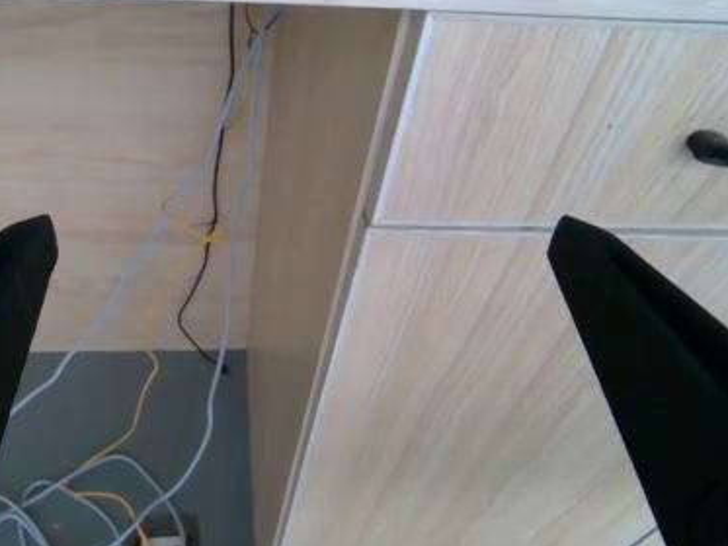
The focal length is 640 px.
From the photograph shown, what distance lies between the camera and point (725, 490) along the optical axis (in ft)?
0.295

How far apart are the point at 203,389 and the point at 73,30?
693 mm

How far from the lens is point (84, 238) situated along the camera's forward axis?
37.92 inches

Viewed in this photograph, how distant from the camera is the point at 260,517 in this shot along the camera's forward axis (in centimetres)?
90.7

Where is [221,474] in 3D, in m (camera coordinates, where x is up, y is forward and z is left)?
(-0.357, 1.090, 0.253)

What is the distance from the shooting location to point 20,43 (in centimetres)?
71.4

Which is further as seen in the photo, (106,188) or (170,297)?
(170,297)

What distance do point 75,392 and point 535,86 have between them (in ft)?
3.425

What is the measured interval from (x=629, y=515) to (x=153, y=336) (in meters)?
0.821

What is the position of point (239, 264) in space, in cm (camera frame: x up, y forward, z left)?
(1.2, 105.2, 21.4)

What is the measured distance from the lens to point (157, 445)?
3.583ft

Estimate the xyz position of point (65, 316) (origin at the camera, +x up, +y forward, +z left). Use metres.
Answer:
(-0.084, 1.097, 0.551)

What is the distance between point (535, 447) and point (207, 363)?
2.434 feet

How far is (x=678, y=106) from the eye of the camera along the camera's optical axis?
14.60 inches

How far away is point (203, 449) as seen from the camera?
110.6 cm

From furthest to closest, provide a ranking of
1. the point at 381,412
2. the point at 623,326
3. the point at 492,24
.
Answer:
the point at 381,412, the point at 492,24, the point at 623,326

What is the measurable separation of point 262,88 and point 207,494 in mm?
687

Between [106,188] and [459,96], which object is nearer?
[459,96]

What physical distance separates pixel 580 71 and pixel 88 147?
2.314 ft

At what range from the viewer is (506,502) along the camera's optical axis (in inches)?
27.71

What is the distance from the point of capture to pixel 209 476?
3.552 ft

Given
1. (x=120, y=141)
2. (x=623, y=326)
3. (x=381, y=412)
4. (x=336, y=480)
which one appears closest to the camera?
(x=623, y=326)

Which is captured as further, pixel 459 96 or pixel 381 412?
pixel 381 412
